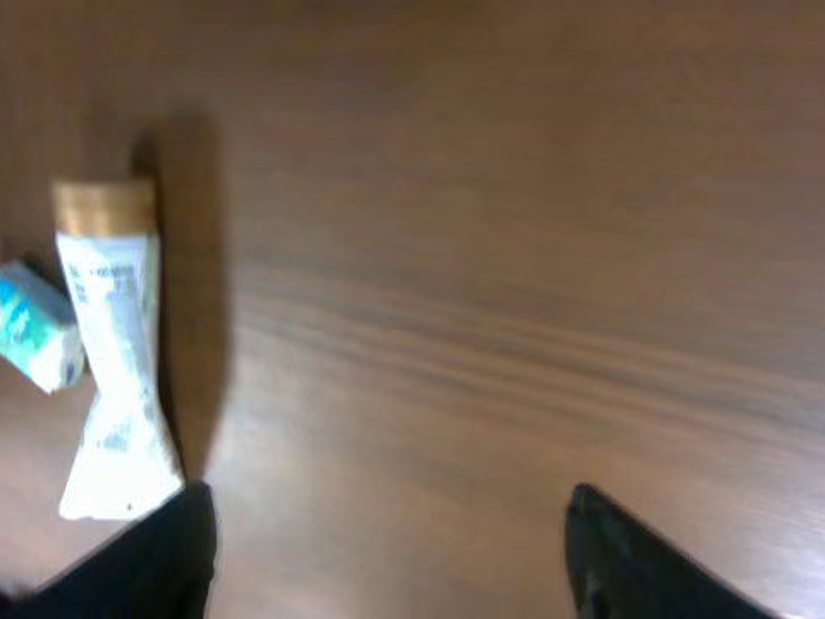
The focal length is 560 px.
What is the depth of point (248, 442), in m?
0.332
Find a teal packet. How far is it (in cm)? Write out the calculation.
Pixel: (26, 320)
Endpoints: (6, 358), (59, 292)
Size in the image = √((59 - 6)² + (358 - 292)²) = 85 px
True size ≈ 5.3 cm
Depth = focal length · true size / size in the image = 560 · 5.3 / 85 = 34.9 cm
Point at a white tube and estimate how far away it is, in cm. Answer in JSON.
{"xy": [126, 475], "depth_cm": 33.1}
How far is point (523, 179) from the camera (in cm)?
22.8
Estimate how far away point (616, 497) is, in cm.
24.2
